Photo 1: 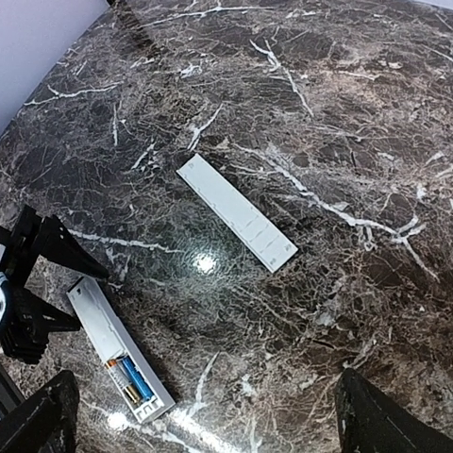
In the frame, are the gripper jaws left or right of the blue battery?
Right.
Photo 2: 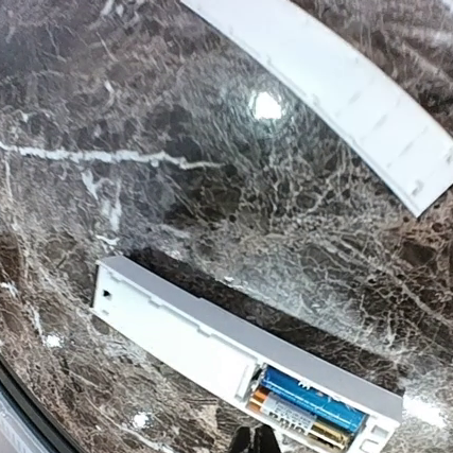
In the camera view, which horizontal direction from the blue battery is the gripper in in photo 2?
Left.
